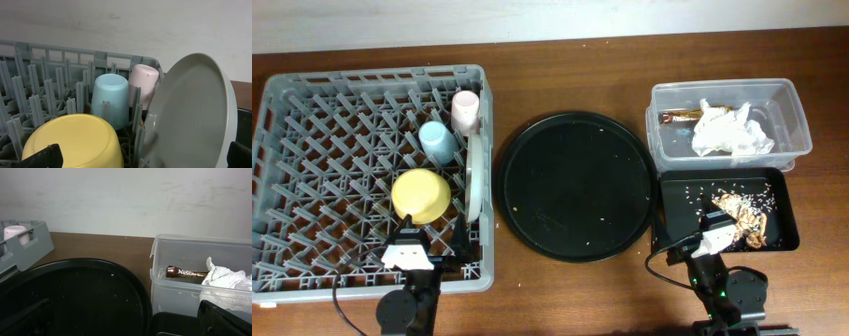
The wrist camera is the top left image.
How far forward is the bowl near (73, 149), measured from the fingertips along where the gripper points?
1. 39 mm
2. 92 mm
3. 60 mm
3
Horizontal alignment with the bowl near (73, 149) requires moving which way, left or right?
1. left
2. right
1
